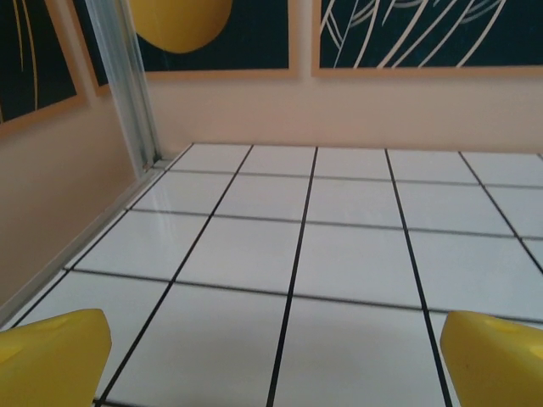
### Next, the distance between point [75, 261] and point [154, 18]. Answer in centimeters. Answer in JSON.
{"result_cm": 34.8}

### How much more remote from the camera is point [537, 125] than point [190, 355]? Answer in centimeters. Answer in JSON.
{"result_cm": 22.3}

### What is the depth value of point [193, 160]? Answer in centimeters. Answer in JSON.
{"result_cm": 49.0}

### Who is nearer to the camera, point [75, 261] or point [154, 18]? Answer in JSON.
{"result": "point [75, 261]"}

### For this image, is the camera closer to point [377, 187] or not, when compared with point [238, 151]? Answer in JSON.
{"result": true}

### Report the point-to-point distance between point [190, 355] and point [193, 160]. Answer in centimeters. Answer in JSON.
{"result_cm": 32.1}

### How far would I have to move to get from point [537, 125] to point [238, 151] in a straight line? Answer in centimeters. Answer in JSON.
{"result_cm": 41.1}

